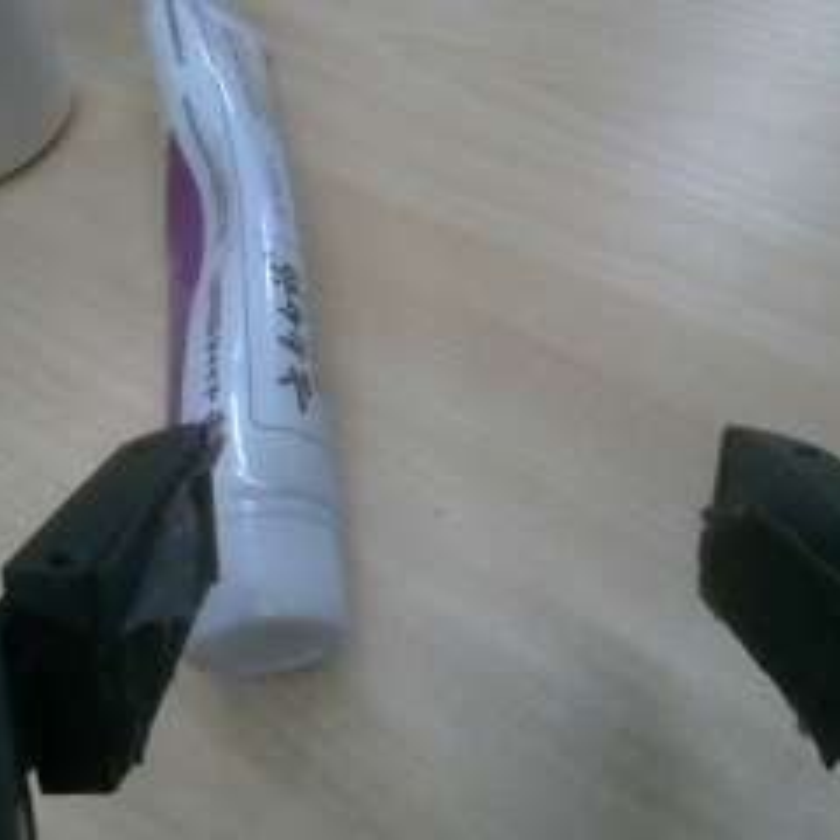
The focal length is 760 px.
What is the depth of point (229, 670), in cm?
12.0
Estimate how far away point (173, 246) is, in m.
0.166
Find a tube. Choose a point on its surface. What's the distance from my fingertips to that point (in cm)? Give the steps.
Where the fingertips would meet: at (451, 464), depth ≈ 11.2 cm
Tube: at (271, 621), depth ≈ 10.9 cm
Forward = object depth − fingertip depth = 10.9 − 11.2 = -0.3 cm
Right of the fingertips ≈ -2.6 cm
Down from the fingertips ≈ 2.2 cm
Total distance = √(forward² + right² + down²) = √((-0.3)² + (-2.6)² + 2.2²) = 3.4 cm
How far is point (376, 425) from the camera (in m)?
0.158
